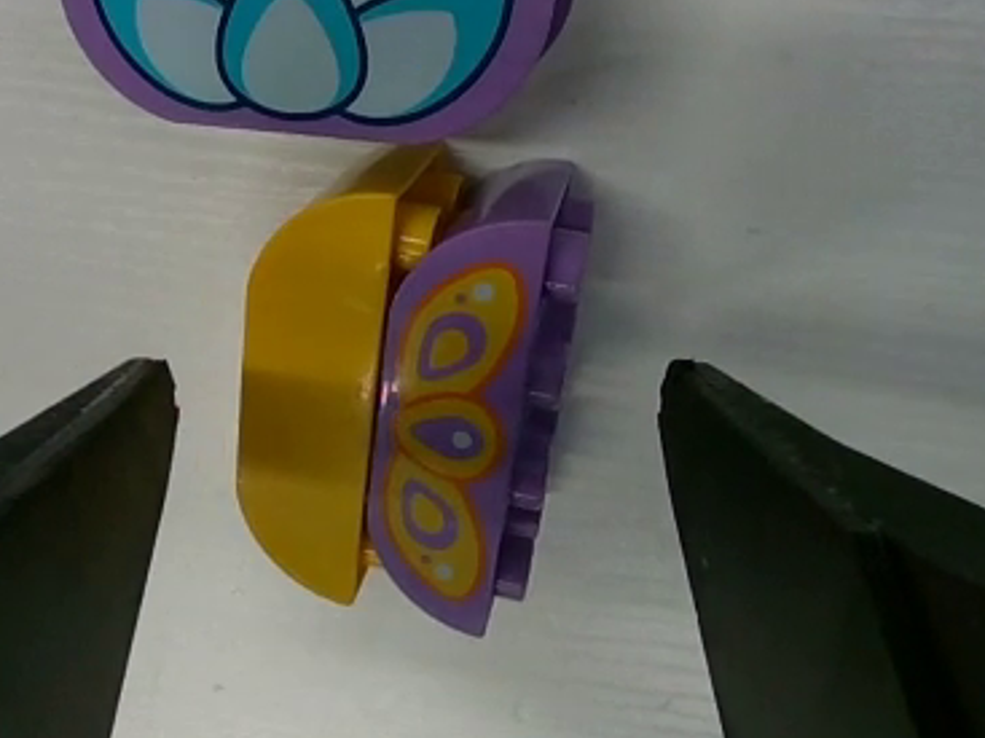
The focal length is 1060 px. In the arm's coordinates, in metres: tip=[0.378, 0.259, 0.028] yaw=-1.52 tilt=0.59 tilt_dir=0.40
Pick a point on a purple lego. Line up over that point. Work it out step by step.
Purple lego: at (484, 315)
Going straight down, the gripper lands at: (412, 385)
Error right in the image ≈ 0.012 m
Error up in the image ≈ 0.015 m
Image right, in the arm's axes = (cos(yaw), sin(yaw)) = (cos(-1.52), sin(-1.52)) = (0.051, -0.999)
Image up, in the arm's axes = (-sin(yaw), cos(yaw)) = (0.999, 0.051)
Move = error right × image right + error up × image up = 0.012 × (0.051, -0.999) + 0.015 × (0.999, 0.051) = (0.016, -0.011) m
Goal = tip + move = (0.378, 0.259) + (0.016, -0.011) = (0.394, 0.248) m
Distance to move = √(0.016² + (-0.011)²) = 0.019 m
Lined up already (within 0.02 m)? 0.019 < 0.02, so yes
